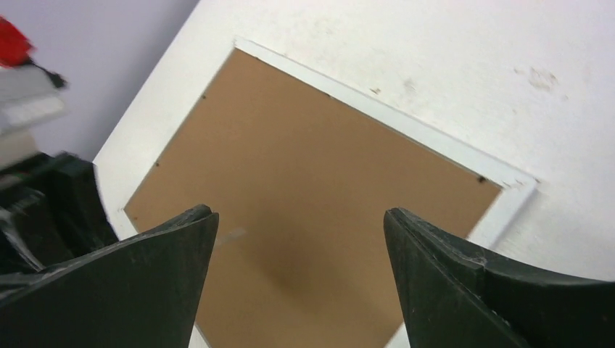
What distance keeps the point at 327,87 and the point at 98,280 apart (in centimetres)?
35.3

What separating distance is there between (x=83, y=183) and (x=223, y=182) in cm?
22.8

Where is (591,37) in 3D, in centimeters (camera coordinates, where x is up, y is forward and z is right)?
(12.3, 28.1, 25.8)

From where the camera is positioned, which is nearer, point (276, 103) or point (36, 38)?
point (276, 103)

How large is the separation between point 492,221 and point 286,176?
0.699 ft

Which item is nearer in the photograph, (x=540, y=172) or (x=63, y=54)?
(x=540, y=172)

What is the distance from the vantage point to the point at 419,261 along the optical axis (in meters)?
0.105

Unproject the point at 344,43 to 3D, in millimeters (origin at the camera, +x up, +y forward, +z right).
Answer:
(171, 410, 51)

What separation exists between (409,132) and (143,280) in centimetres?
28.9

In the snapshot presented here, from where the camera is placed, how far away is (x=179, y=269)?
106 mm

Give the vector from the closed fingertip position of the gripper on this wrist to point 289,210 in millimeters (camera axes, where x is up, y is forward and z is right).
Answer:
(-24, 207, -14)

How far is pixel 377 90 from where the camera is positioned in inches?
14.45

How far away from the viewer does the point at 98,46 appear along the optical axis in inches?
22.64

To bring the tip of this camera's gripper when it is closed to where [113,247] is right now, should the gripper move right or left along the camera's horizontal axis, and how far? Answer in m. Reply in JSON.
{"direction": "left", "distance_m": 0.052}

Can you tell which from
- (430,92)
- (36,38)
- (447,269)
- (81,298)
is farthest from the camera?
(36,38)

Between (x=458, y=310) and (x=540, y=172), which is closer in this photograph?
(x=458, y=310)

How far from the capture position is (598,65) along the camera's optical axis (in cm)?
27.2

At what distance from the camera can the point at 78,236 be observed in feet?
0.626

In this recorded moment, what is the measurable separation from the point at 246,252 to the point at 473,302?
31.9 cm

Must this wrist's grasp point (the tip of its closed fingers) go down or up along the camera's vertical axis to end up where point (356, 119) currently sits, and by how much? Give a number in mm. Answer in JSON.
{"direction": "up", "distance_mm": 78}

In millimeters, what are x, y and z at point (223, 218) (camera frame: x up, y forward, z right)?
(-57, 399, -104)

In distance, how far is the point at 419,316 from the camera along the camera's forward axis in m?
0.106

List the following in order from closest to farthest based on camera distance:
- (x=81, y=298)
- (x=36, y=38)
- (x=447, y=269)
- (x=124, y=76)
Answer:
(x=81, y=298), (x=447, y=269), (x=36, y=38), (x=124, y=76)

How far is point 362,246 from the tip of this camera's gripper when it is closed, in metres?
0.174

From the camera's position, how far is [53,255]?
172 millimetres

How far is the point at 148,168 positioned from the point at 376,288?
1.385ft

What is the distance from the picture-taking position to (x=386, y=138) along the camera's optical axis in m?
0.331
